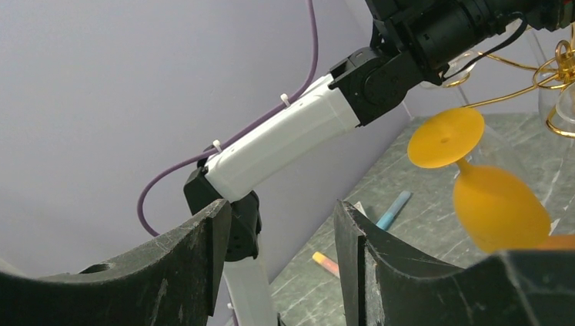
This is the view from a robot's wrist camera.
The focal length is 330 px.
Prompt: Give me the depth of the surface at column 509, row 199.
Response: I'd estimate 33 cm.

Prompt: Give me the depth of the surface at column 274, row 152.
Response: I'd estimate 37 cm.

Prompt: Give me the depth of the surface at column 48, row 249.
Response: I'd estimate 68 cm.

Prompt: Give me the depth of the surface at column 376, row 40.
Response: I'd estimate 33 cm.

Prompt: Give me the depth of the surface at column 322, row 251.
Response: I'd estimate 84 cm.

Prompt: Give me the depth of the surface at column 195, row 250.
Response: I'd estimate 10 cm.

